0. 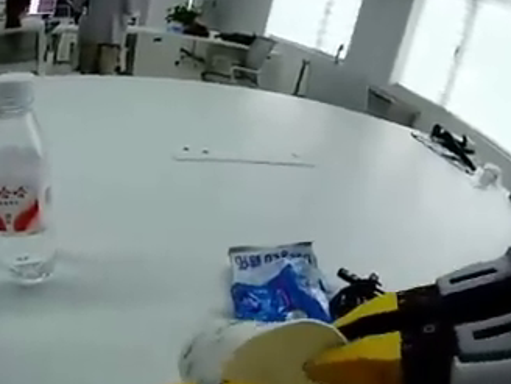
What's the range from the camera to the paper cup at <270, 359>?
Roughly 11.1 centimeters from the viewpoint.
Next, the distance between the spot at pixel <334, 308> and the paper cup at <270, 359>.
It's about 20.6 centimeters.
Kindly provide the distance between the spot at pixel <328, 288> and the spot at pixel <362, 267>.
9.5 centimeters
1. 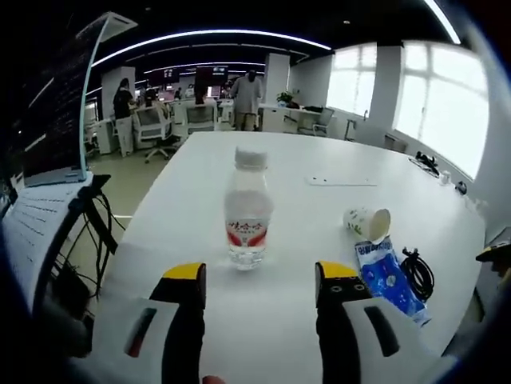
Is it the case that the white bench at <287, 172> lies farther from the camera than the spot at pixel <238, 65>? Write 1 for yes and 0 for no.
0
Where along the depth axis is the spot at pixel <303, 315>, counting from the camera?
It's 17.3 centimeters away.
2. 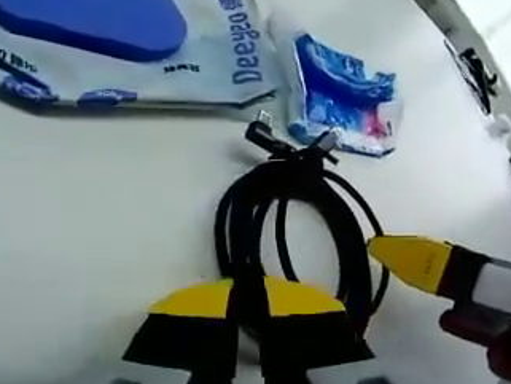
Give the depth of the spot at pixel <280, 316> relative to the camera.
About 9.4 centimeters from the camera.
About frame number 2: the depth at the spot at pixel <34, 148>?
About 10.4 centimeters.
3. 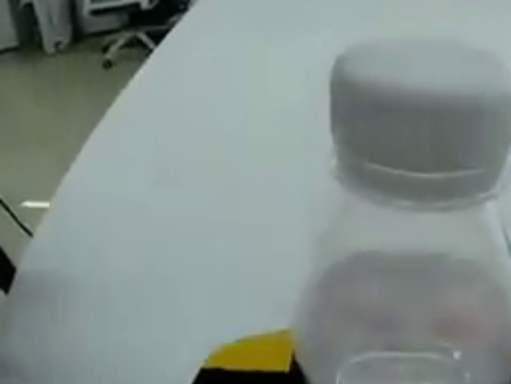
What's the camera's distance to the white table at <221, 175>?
That's 36.6 centimeters.
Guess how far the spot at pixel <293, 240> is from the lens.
The spot at pixel <293, 240> sits about 29.8 centimeters away.
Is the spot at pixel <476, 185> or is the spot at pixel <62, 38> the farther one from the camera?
The spot at pixel <62, 38> is further.
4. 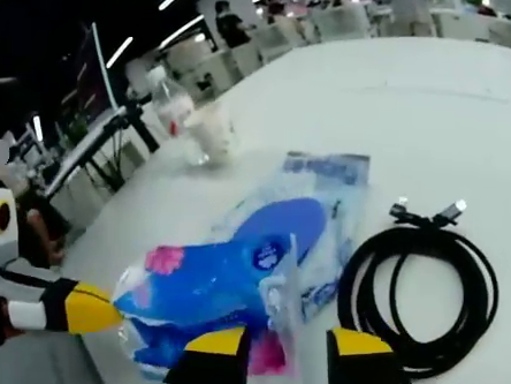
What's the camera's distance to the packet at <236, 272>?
Close to 13.8 centimeters.
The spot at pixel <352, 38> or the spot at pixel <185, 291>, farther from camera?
The spot at pixel <352, 38> sits farther back.
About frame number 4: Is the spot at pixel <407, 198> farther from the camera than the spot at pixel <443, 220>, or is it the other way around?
The spot at pixel <407, 198>, it's more distant.
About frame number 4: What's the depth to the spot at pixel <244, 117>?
Approximately 49.4 centimeters.
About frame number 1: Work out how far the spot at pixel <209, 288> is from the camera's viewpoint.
Approximately 20.1 centimeters.
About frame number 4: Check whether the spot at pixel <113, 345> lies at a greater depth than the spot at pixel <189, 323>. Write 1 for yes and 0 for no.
1
